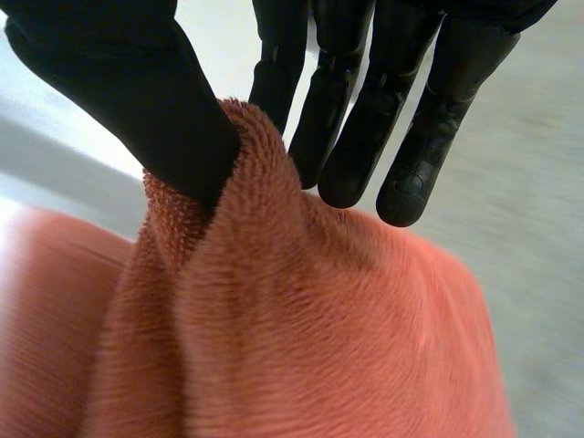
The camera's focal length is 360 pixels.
Query: So which is further, the point at (x=472, y=107) or the point at (x=551, y=230)?
Result: The point at (x=472, y=107)
Query: What is the depth value of the point at (x=538, y=338)?
Result: 507 mm
Query: Which is the more distant of the point at (x=563, y=269) and the point at (x=545, y=92)?
Result: The point at (x=545, y=92)
Query: Estimate depth: the point at (x=495, y=119).
Result: 649 mm
Query: The point at (x=479, y=269) closer than 1000 mm to the lens?
Result: Yes
